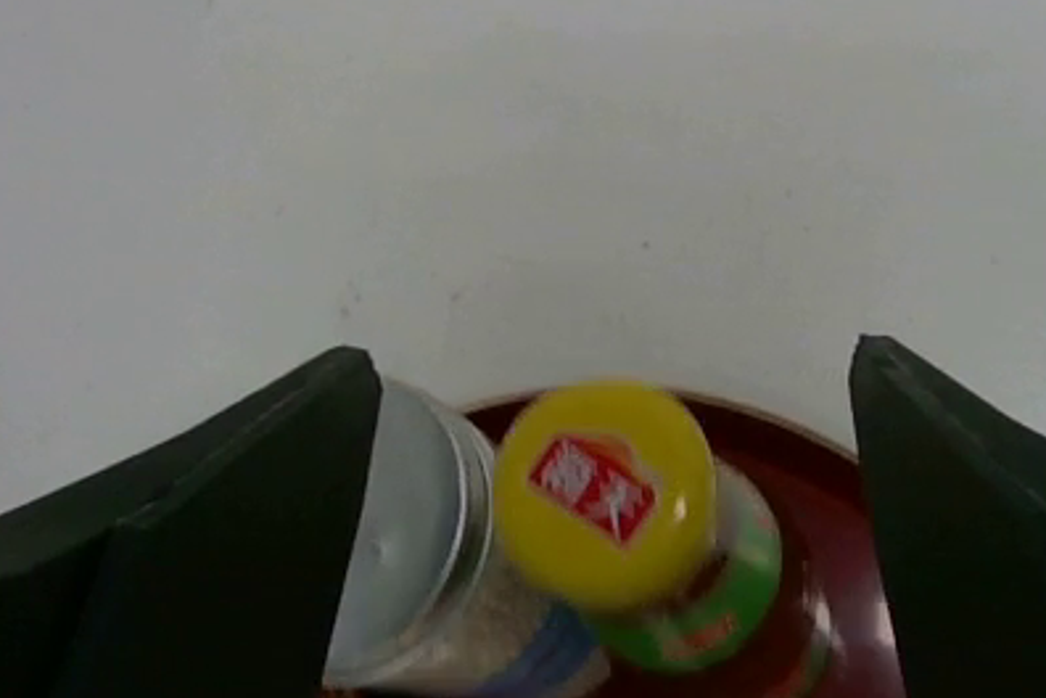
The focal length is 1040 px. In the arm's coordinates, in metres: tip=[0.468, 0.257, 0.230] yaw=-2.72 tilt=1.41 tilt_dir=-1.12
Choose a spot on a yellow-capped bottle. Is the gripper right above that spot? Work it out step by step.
Yellow-capped bottle: at (603, 493)
Spot straight below the gripper: (626, 391)
Error right in the picture: about -0.003 m
Error up in the picture: about -0.015 m
Picture right, in the arm's axes = (cos(yaw), sin(yaw)) = (cos(-2.72), sin(-2.72)) = (-0.912, -0.409)
Picture up, in the arm's axes = (-sin(yaw), cos(yaw)) = (0.409, -0.912)
Move = error right * picture right + error up * picture up = -0.003 * (-0.912, -0.409) + (-0.015) * (0.409, -0.912) = (-0.003, 0.015) m
New position = tip + move = (0.468, 0.257) + (-0.003, 0.015) = (0.465, 0.272) m
Distance to move = sqrt((-0.003)^2 + 0.015^2) = 0.015 m
Lined up (within 0.02 m)? 0.015 < 0.02, so yes
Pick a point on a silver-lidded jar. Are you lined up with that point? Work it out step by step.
Silver-lidded jar: at (429, 545)
Spot straight below the gripper: (626, 391)
Error right in the picture: about -0.047 m
Error up in the picture: about -0.011 m
Picture right, in the arm's axes = (cos(yaw), sin(yaw)) = (cos(-2.72), sin(-2.72)) = (-0.912, -0.409)
Picture up, in the arm's axes = (-sin(yaw), cos(yaw)) = (0.409, -0.912)
Move = error right * picture right + error up * picture up = -0.047 * (-0.912, -0.409) + (-0.011) * (0.409, -0.912) = (0.038, 0.029) m
New position = tip + move = (0.468, 0.257) + (0.038, 0.029) = (0.506, 0.286) m
Distance to move = sqrt(0.038^2 + 0.029^2) = 0.048 m
Lined up (within 0.02 m)? 0.048 >= 0.02, so no
